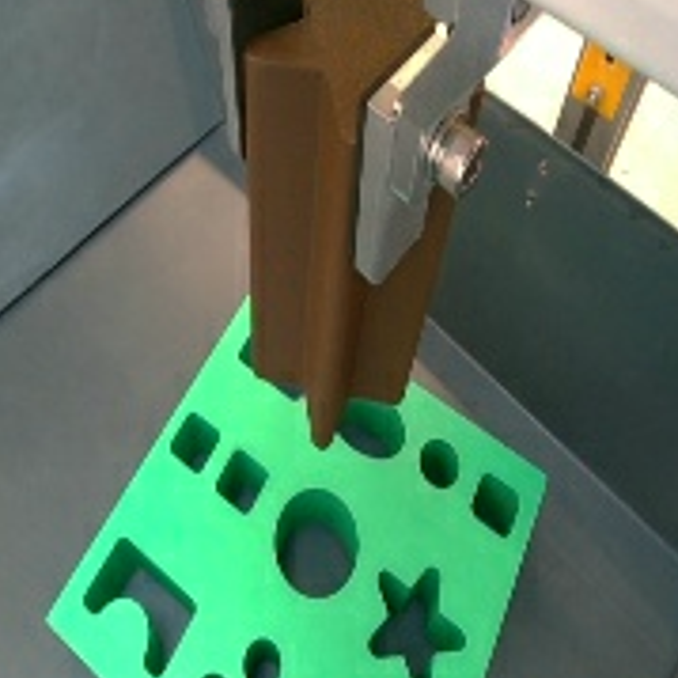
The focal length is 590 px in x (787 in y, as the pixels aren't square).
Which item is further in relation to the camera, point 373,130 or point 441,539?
point 441,539

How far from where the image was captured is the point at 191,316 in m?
0.499

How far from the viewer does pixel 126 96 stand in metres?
0.537

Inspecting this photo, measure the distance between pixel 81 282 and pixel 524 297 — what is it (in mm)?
369

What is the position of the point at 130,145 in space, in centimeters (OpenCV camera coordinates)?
(-19.8, -13.8, 54.3)

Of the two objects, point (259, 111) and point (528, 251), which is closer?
point (259, 111)

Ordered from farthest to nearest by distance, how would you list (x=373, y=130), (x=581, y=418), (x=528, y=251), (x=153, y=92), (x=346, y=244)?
(x=153, y=92) > (x=581, y=418) > (x=528, y=251) > (x=346, y=244) > (x=373, y=130)

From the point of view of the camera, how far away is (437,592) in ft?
1.236

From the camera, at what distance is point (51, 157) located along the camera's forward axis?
19.76 inches

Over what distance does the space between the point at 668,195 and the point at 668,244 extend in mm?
261

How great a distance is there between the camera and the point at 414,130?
109 mm

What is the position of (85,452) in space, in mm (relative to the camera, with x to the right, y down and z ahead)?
(-196, 66, 442)

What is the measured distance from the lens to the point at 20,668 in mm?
378

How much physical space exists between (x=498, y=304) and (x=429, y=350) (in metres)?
0.067

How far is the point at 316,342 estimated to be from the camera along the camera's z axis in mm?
165

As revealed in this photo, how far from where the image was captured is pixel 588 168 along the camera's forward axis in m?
0.369

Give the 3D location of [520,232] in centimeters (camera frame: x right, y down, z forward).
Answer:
(12.5, -5.5, 41.9)

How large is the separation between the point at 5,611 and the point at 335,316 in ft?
1.188

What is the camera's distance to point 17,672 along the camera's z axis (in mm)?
377

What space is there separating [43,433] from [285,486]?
0.204 m

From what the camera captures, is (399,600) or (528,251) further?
(528,251)

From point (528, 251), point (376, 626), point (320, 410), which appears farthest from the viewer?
point (528, 251)

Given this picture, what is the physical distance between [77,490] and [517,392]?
1.128ft
